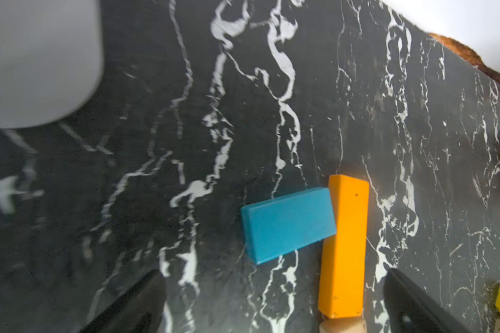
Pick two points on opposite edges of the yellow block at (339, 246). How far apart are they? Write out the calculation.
Real size ~ 3.1 cm
Edge pixels: (323, 245), (365, 248)
Size in pixels = sqrt((365 - 323)**2 + (248 - 245)**2) = 42 px
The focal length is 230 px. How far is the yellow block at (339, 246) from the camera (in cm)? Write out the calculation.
Distance = focal length * real size / size in pixels = 230 * 3.1 / 42 = 17.0 cm
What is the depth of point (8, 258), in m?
0.093
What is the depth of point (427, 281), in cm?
21.0
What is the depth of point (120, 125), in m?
0.117
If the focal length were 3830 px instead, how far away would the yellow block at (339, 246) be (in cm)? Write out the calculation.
Distance = focal length * real size / size in pixels = 3830 * 3.1 / 42 = 282.7 cm
